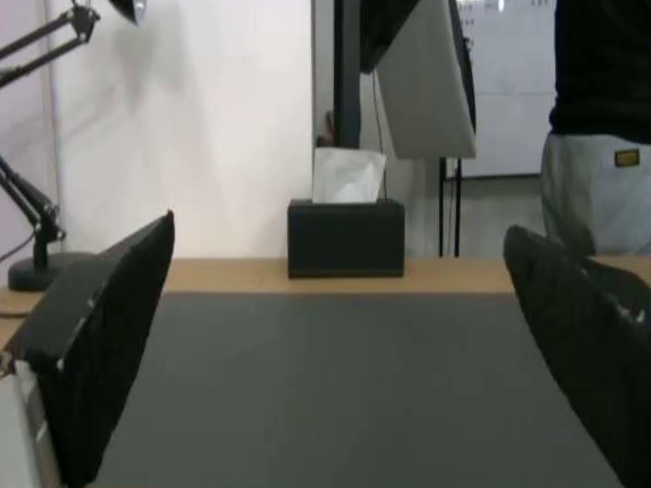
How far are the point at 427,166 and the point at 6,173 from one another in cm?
267.5

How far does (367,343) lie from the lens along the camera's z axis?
477mm

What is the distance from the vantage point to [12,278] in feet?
2.196

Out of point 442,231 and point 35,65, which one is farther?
point 442,231

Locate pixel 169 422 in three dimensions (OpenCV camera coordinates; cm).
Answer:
(-12.7, 10.9, 34.3)

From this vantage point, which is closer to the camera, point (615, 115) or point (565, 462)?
point (565, 462)

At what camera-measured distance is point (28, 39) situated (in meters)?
0.671

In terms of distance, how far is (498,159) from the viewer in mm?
2769

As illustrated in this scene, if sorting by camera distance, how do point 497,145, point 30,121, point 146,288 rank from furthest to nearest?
point 497,145 > point 30,121 > point 146,288

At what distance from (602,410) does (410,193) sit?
3027 millimetres

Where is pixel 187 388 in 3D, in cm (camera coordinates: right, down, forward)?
(-12.9, 10.1, 39.2)

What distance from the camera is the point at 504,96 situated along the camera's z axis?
2733 mm

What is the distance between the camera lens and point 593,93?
3.842 feet

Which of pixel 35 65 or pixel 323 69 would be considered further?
pixel 323 69

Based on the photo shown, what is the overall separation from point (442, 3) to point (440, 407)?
154.2 cm

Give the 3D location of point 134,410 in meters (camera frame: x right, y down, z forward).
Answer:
(-0.163, 0.107, 0.358)

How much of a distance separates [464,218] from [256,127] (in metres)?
2.370

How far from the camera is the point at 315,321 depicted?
0.541 meters

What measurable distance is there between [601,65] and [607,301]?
50.85 inches

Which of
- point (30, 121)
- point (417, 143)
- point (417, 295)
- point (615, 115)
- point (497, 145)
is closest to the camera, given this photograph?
point (417, 295)

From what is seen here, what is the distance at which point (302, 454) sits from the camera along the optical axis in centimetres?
30.7

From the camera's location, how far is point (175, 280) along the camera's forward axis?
72.2 cm

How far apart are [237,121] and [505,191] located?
2.498 meters
